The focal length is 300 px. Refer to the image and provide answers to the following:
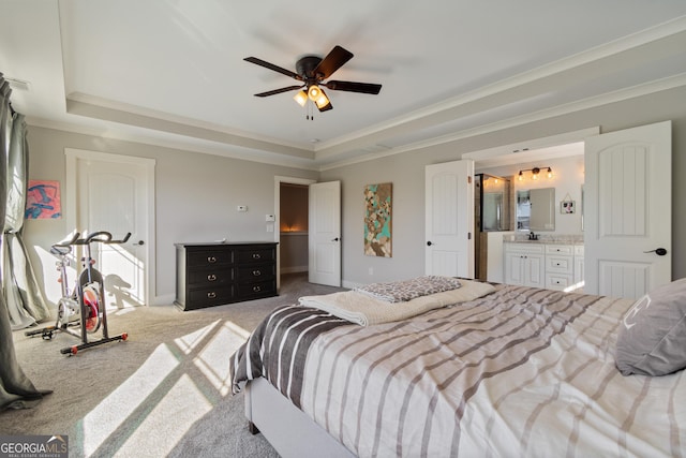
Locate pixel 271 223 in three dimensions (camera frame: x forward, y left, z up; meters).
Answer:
(5.31, 1.28, 0.10)

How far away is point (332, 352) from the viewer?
107 centimetres

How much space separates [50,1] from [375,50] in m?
2.07

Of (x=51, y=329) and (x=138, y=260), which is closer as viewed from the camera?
(x=51, y=329)

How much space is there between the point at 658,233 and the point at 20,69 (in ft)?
17.6

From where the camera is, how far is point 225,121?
160 inches

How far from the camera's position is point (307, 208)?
769 centimetres

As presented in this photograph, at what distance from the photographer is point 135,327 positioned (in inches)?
125

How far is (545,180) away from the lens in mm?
5176

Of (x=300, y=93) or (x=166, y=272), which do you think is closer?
(x=300, y=93)

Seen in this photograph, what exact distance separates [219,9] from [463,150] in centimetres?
313

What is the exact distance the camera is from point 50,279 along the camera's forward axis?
3.45 metres

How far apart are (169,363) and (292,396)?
1.71 meters

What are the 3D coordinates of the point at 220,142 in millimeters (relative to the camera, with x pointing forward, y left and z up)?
(4250, 1761, 1246)

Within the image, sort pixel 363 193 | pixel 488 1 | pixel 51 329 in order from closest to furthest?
pixel 488 1, pixel 51 329, pixel 363 193

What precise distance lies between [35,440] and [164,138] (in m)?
3.55

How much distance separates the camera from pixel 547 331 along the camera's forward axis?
1.26 m

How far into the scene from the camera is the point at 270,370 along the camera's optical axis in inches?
53.5

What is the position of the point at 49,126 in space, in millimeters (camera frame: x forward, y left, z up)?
(3438, 3402, 1194)

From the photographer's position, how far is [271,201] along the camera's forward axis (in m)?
5.29

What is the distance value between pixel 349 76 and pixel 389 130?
136 cm

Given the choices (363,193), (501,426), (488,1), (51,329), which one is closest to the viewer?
(501,426)
